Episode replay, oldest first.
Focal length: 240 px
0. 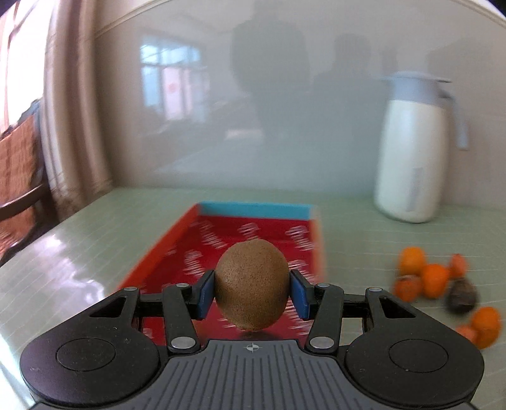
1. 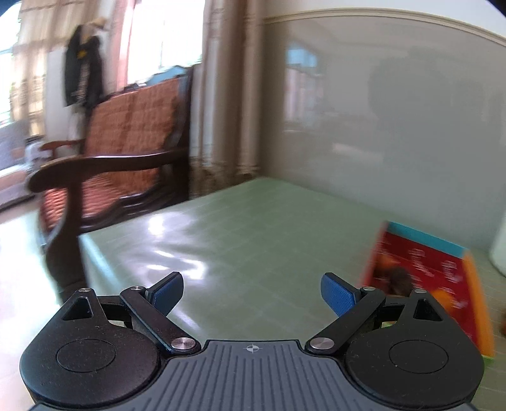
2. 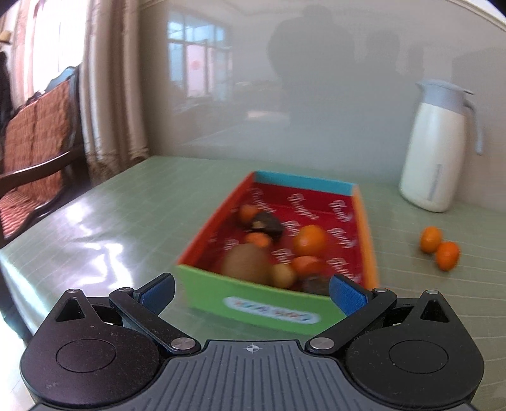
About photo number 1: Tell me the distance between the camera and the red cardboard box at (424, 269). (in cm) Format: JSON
{"result_cm": 30.2}
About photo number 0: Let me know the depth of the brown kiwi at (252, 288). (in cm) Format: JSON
{"result_cm": 11.6}
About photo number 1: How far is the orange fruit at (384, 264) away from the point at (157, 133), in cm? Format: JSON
{"result_cm": 82.6}
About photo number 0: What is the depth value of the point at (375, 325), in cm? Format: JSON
{"result_cm": 6.6}
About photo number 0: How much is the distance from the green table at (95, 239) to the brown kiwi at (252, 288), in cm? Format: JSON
{"result_cm": 35.9}
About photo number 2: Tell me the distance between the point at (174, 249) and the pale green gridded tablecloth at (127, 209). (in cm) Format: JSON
{"result_cm": 15.6}
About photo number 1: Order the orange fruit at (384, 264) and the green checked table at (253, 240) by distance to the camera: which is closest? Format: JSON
{"result": "orange fruit"}
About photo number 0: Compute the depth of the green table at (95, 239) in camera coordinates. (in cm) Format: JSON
{"result_cm": 34.7}
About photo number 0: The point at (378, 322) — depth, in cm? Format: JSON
{"result_cm": 6.7}
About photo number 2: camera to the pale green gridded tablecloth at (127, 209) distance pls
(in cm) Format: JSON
{"result_cm": 36.9}
